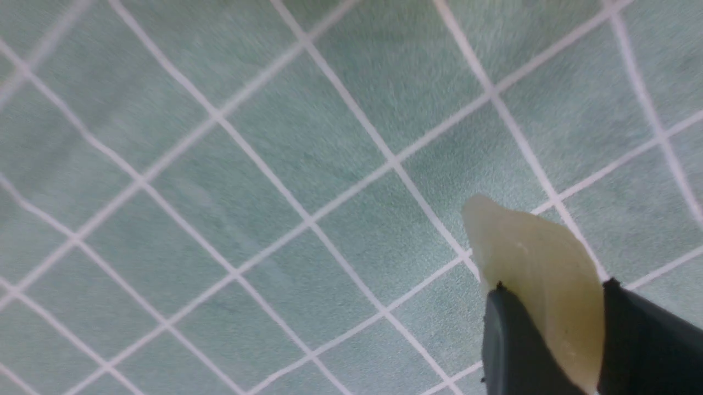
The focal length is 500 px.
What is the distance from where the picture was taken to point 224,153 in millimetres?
182

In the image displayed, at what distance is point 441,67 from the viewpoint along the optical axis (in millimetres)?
166

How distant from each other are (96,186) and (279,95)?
0.079 meters

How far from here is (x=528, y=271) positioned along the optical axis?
0.368 ft

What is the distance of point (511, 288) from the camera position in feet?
0.381

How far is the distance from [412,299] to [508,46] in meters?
0.105

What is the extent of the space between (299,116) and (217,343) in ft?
0.360

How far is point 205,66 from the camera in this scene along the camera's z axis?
167mm

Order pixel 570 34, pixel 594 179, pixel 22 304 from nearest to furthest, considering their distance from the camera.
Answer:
pixel 570 34 → pixel 594 179 → pixel 22 304

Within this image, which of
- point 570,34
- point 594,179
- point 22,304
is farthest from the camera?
point 22,304

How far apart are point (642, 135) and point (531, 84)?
0.045 m

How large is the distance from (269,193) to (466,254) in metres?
0.081

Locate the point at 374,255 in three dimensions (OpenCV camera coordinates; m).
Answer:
(0.005, 0.020, 0.199)

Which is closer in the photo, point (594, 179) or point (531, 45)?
point (531, 45)

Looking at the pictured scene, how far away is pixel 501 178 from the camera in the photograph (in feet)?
0.603

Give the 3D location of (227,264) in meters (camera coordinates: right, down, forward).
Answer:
(-0.055, 0.024, 0.202)

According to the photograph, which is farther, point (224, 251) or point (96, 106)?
point (224, 251)

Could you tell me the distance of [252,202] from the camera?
0.190 m

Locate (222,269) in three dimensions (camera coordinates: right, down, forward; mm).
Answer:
(-57, 26, 203)

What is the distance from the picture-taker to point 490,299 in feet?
0.348

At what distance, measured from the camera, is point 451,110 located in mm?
173

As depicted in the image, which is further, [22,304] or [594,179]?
[22,304]

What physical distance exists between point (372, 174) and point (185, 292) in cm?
9.4
